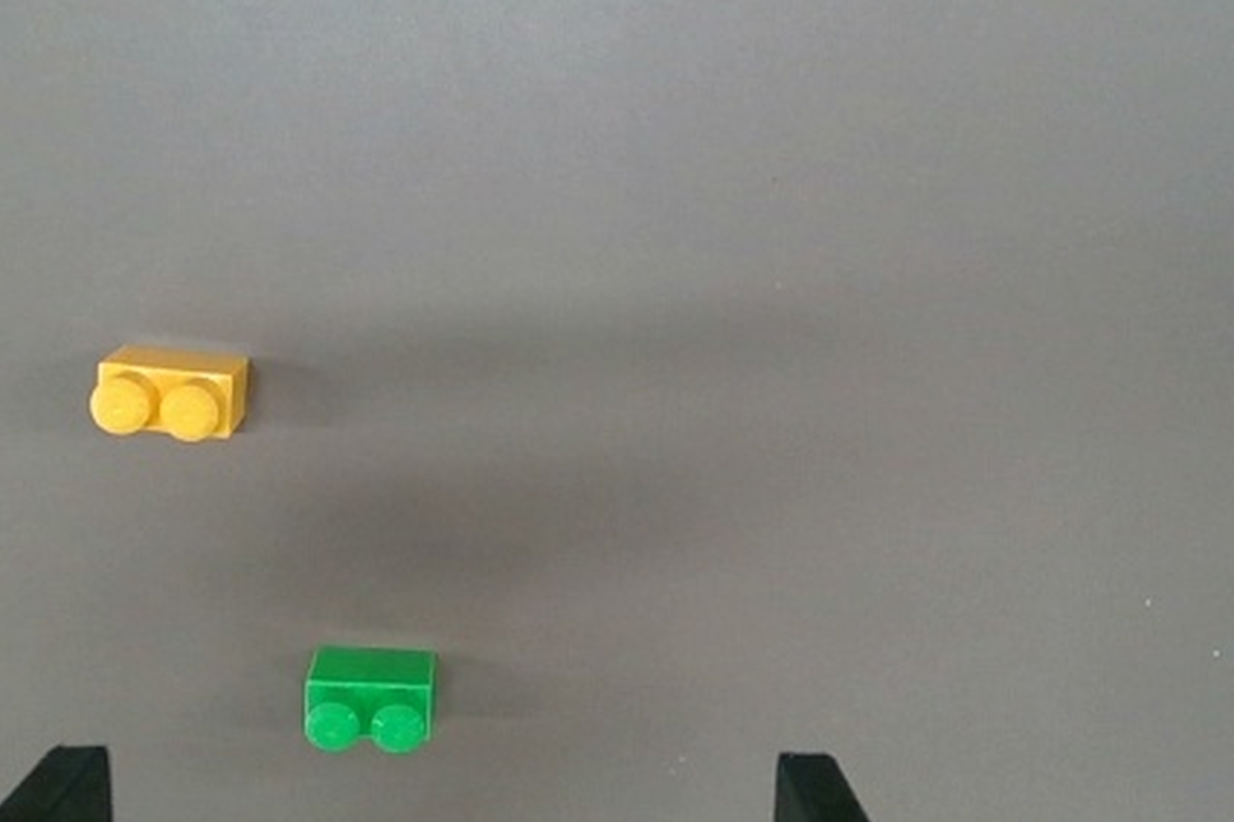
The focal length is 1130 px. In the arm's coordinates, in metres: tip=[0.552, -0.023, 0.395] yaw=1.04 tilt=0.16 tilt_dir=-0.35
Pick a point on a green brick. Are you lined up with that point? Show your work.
Green brick: at (373, 695)
Where the gripper would land: (475, 282)
Offset right in the image ≈ -0.056 m
Offset up in the image ≈ -0.200 m
Image right, in the arm's axes = (cos(yaw), sin(yaw)) = (cos(1.04), sin(1.04)) = (0.506, 0.862)
Image up, in the arm's axes = (-sin(yaw), cos(yaw)) = (-0.862, 0.506)
Move = offset right * image right + offset up * image up = -0.056 * (0.506, 0.862) + (-0.200) * (-0.862, 0.506) = (0.144, -0.149) m
Goal = tip + move = (0.552, -0.023) + (0.144, -0.149) = (0.696, -0.172) m
Distance to move = sqrt(0.144^2 + (-0.149)^2) = 0.207 m
Lined up (within 0.02 m)? 0.207 >= 0.02, so no
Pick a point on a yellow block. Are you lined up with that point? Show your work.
Yellow block: at (184, 396)
Where the gripper would land: (475, 282)
Offset right in the image ≈ -0.134 m
Offset up in the image ≈ -0.040 m
Image right, in the arm's axes = (cos(yaw), sin(yaw)) = (cos(1.04), sin(1.04)) = (0.506, 0.862)
Image up, in the arm's axes = (-sin(yaw), cos(yaw)) = (-0.862, 0.506)
Move = offset right * image right + offset up * image up = -0.134 * (0.506, 0.862) + (-0.040) * (-0.862, 0.506) = (-0.033, -0.136) m
Goal = tip + move = (0.552, -0.023) + (-0.033, -0.136) = (0.519, -0.159) m
Distance to move = sqrt((-0.033)^2 + (-0.136)^2) = 0.140 m
Lined up (within 0.02 m)? 0.140 >= 0.02, so no
